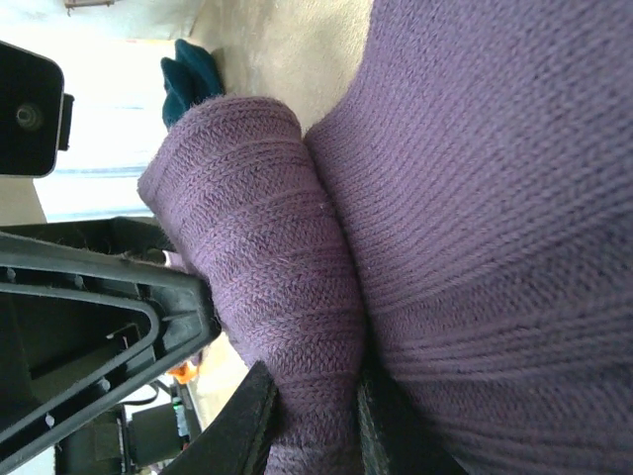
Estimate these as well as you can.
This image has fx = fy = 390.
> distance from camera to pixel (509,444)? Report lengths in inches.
2.4 inches
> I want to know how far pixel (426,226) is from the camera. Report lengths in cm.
7.3 centimeters
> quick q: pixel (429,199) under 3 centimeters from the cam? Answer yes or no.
No
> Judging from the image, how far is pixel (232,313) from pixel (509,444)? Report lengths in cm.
5.7 centimeters
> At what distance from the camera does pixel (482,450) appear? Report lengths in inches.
2.6 inches
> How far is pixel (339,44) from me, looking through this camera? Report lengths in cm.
9.2 centimeters
